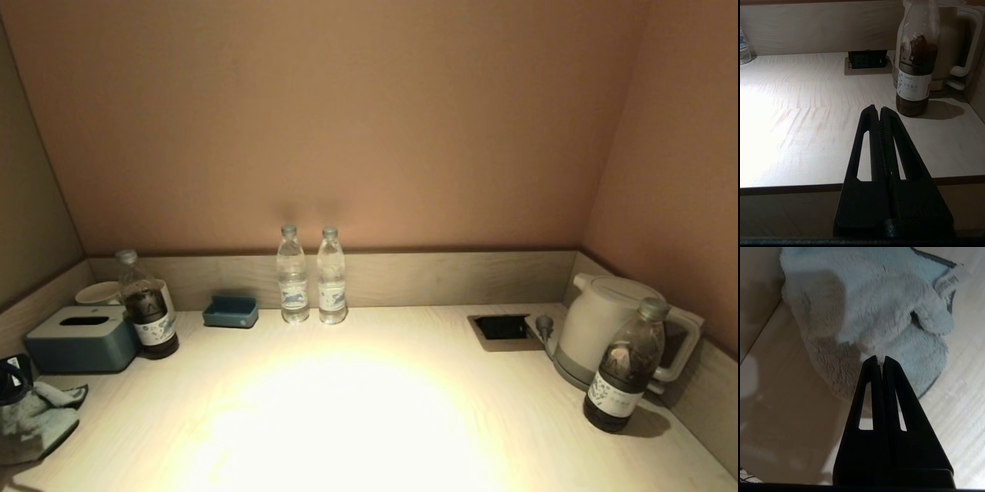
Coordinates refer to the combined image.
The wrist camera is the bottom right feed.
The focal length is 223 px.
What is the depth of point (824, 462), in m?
0.218
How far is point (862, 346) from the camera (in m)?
0.153
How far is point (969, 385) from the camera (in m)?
0.208
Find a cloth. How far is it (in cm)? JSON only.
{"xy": [867, 311], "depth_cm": 14.4}
